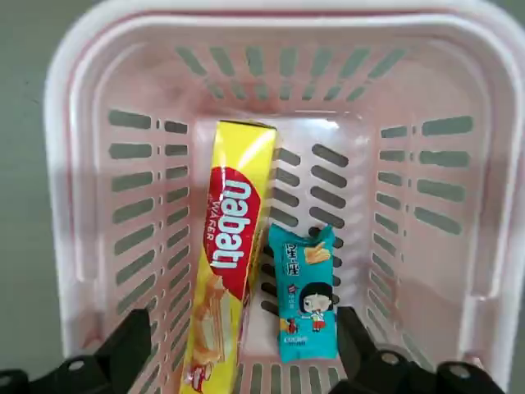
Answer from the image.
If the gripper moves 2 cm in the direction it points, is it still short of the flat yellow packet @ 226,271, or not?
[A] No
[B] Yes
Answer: [B] Yes
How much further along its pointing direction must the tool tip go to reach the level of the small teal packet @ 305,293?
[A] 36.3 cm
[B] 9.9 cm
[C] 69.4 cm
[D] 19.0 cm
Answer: [B] 9.9 cm
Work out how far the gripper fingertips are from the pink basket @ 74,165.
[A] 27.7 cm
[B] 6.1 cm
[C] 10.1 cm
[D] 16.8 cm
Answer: [C] 10.1 cm
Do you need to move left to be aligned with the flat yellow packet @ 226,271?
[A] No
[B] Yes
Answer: [B] Yes
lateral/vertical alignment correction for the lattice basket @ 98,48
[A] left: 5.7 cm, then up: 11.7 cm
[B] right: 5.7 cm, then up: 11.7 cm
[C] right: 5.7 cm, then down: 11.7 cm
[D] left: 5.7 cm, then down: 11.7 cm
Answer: [A] left: 5.7 cm, then up: 11.7 cm
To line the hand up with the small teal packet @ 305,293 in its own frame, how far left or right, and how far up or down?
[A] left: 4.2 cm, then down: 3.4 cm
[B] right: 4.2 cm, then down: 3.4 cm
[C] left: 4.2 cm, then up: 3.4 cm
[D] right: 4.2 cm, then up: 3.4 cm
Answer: [B] right: 4.2 cm, then down: 3.4 cm
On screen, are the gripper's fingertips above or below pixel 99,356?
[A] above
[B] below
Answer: [A] above
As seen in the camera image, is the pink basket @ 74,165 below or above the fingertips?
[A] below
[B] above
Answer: [B] above
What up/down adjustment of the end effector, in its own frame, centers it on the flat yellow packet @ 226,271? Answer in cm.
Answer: up: 0.5 cm
